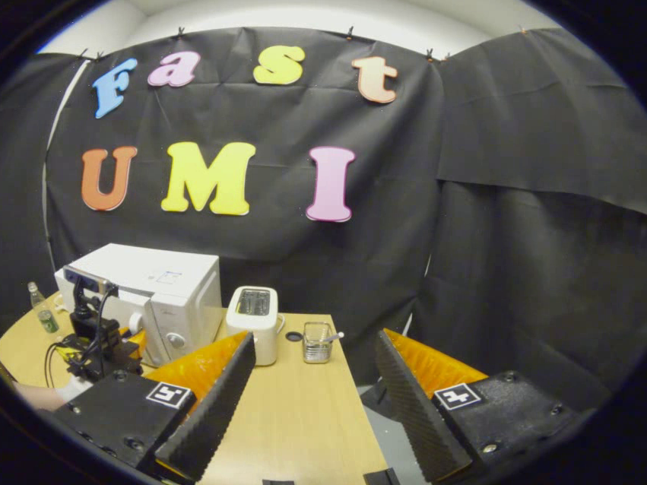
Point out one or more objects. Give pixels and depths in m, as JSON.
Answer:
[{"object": "tabletop", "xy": [290, 410], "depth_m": 0.420}]

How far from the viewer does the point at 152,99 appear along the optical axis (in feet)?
2.13

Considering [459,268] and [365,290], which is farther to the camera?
[365,290]

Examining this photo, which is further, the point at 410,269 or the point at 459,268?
the point at 410,269

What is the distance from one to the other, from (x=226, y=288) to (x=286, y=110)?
858 mm

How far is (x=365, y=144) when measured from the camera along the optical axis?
0.85 meters

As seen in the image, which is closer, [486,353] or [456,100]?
[486,353]

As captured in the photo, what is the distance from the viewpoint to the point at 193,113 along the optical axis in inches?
28.85

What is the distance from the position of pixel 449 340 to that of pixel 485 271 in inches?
13.27

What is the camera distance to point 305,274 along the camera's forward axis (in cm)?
95.6

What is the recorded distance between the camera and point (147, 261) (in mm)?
555

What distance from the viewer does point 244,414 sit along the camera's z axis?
1.260ft

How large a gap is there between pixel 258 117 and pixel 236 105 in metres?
0.12

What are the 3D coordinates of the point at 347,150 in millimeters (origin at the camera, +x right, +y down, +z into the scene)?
(94, -396, 857)

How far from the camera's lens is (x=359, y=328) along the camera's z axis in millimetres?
1054

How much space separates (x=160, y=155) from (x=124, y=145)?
0.708ft

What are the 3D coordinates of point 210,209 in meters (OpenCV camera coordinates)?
(-0.440, -0.147, 0.856)

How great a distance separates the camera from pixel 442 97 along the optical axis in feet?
2.59
